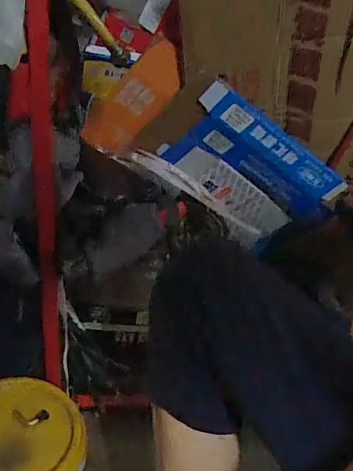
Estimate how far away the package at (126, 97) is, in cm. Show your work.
Endpoints: (174, 47), (87, 143)
True span ≈ 20.9 cm
Span in pixels = √((174 - 87)² + (143 - 47)²) = 130 px
Focal length ≈ 450 px
Depth = focal length · true span / span in pixels = 450 · 20.9 / 130 = 72.3 cm
